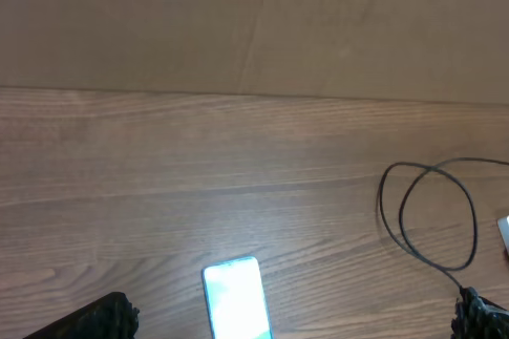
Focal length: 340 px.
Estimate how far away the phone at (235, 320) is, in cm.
44.1
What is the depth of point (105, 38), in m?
0.419
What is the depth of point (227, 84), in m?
0.543
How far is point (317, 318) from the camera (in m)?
0.492
